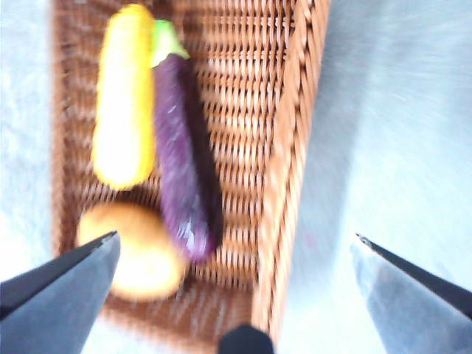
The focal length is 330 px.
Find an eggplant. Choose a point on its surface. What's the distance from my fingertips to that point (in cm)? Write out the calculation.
Where the fingertips would meet: pixel (241, 240), depth ≈ 13.4 cm
Eggplant: pixel (190, 191), depth ≈ 22.4 cm
Ahead = object depth − fingertip depth = 22.4 − 13.4 = 9.0 cm
Right of the fingertips ≈ -3.4 cm
Down from the fingertips ≈ -1.5 cm
Distance = √(ahead² + right² + down²) = √(9.0² + (-3.4)² + (-1.5)²) = 9.7 cm
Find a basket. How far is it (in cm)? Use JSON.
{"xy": [256, 49], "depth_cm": 23.4}
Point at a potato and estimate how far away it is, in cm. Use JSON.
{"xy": [151, 268], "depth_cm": 24.1}
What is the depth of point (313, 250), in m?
0.254
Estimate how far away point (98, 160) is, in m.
0.238
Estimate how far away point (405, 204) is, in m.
0.225
